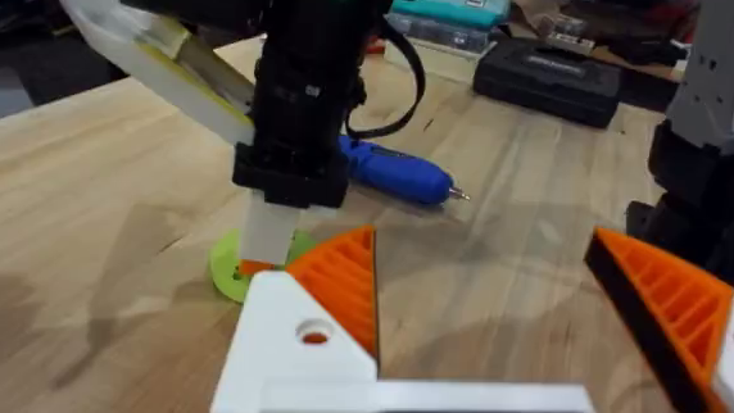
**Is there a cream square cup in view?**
No.

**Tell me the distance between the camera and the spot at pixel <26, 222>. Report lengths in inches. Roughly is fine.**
Around 16 inches.

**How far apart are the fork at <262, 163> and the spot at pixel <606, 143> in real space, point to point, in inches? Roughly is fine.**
I'd need a view that shows the fork, and this one doesn't.

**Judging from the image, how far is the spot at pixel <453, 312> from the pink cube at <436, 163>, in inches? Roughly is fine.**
I can't answer that: there isn't a pink cube in the photo.

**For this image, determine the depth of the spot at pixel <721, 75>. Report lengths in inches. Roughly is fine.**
Around 13 inches.

